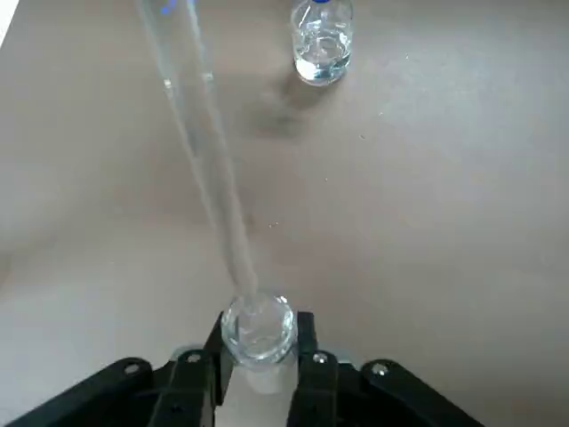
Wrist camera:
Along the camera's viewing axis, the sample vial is 12.2 centimeters out.
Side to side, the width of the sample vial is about 2.9 centimeters.
